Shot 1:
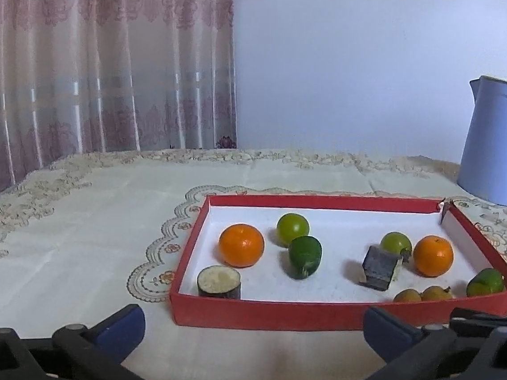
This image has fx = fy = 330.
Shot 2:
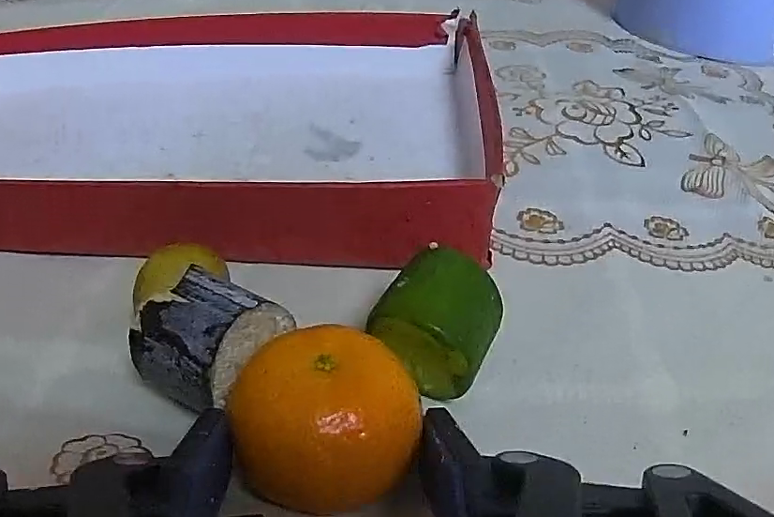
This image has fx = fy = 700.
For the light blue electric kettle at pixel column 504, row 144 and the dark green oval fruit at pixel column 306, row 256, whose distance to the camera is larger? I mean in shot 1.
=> light blue electric kettle
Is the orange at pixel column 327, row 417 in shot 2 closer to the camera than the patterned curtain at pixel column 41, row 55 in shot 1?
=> Yep.
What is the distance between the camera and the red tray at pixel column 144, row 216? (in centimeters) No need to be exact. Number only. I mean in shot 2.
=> 22
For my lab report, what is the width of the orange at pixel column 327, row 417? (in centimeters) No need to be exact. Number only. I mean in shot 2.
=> 4
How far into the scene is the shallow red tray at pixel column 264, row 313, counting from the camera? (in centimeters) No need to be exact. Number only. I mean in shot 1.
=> 23
